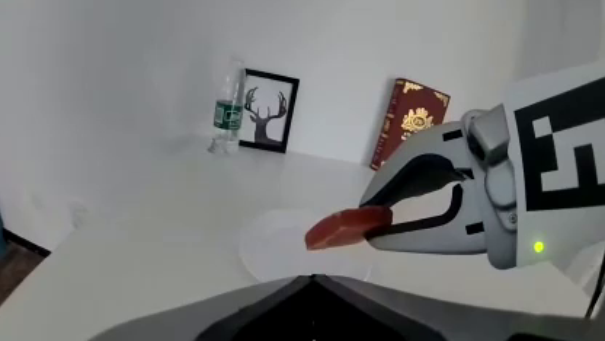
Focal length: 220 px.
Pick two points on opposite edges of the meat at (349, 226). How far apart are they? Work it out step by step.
Real span ≈ 7.5 cm
Edges: (306, 235), (392, 218)
Span in the image = √((392 - 306)² + (235 - 218)²) = 88 px
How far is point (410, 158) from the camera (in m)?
0.171
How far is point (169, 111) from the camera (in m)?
0.544
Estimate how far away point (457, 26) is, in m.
0.548
